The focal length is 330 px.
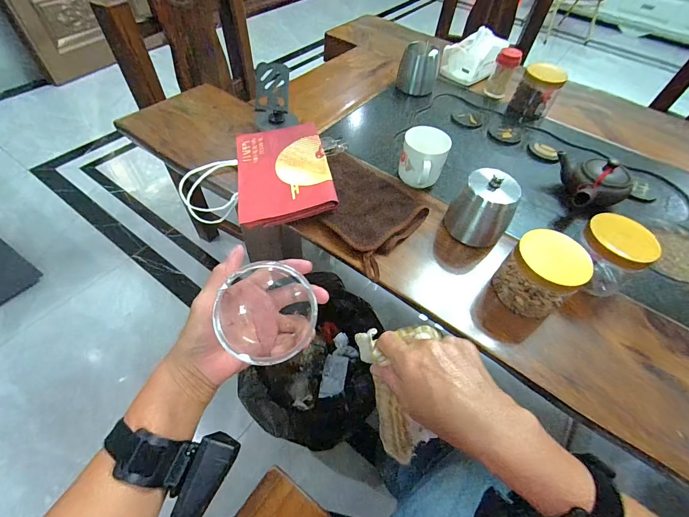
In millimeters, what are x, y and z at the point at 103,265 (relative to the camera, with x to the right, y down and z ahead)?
(-879, 27, 1209)

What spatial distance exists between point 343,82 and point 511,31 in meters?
1.06

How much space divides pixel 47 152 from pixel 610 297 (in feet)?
6.93

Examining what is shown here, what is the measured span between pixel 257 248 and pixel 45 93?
1930 millimetres

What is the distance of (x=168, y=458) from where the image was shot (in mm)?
283

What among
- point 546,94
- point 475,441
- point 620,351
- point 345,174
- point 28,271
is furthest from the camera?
point 28,271

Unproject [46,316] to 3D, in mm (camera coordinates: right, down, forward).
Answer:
(-969, 188, 1078)

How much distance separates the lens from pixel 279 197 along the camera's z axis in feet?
1.63

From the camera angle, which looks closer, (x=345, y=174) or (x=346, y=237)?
(x=346, y=237)

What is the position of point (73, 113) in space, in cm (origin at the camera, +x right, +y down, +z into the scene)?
(-140.6, -74.9, 172.0)

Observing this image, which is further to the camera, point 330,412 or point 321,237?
point 330,412

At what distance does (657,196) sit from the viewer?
1.897 ft

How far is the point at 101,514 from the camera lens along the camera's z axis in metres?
0.25

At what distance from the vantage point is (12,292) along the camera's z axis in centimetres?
110.0

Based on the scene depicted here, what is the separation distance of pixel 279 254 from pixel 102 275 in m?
0.83

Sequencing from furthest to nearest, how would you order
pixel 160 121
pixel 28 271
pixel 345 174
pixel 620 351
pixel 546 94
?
pixel 28 271
pixel 546 94
pixel 160 121
pixel 345 174
pixel 620 351

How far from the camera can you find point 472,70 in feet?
2.43

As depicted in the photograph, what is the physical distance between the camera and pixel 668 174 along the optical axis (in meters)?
0.62

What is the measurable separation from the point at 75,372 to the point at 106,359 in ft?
0.28

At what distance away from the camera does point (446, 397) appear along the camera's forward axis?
26.9 centimetres

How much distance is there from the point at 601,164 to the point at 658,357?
309mm

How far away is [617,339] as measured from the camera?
1.372ft

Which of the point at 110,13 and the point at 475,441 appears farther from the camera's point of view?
the point at 110,13
